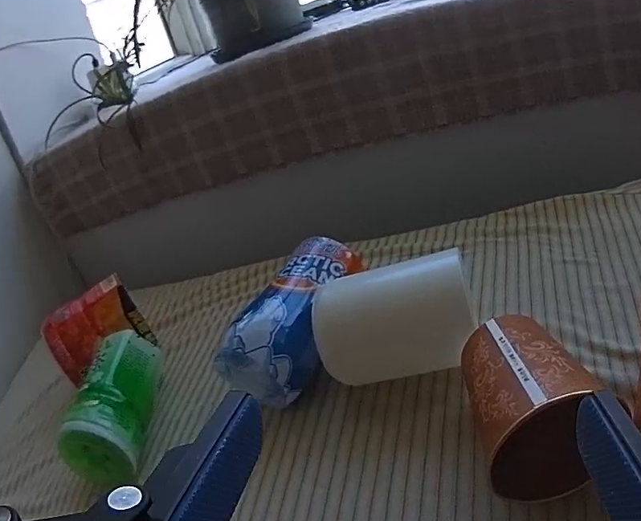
**Question:** Need depth of the spot at pixel <304, 126> from the camera.
**Answer:** The range from the camera to the spot at pixel <304, 126> is 52.8 centimetres.

**Question:** Assess if the white cup at <394, 326> is at a larger distance from the camera than the brown paper cup at <531, 410>. (Y/N)
**Answer:** Y

**Question:** the spot at pixel <208, 79> vs the spot at pixel <338, 16>, which is further away
**Answer:** Given the spot at pixel <208, 79> and the spot at pixel <338, 16>, the farther one from the lens is the spot at pixel <338, 16>.

**Question:** Say the depth of the spot at pixel <173, 161>.
**Answer:** Judging by eye, the spot at pixel <173, 161> is 58.5 centimetres from the camera.

**Question:** Please report the distance between the lens and the spot at pixel <333, 440>.
**Answer:** The spot at pixel <333, 440> has a depth from the camera of 28.9 centimetres.

**Question:** Work out how far the spot at pixel <622, 223> is from the camera's viewpoint.
**Answer:** Looking through the camera, the spot at pixel <622, 223> is about 33.7 centimetres away.

**Question:** I need the actual distance from the spot at pixel <333, 440> to the white cup at <394, 326>, not the on-screen one.
**Answer:** The distance from the spot at pixel <333, 440> to the white cup at <394, 326> is 8.2 centimetres.

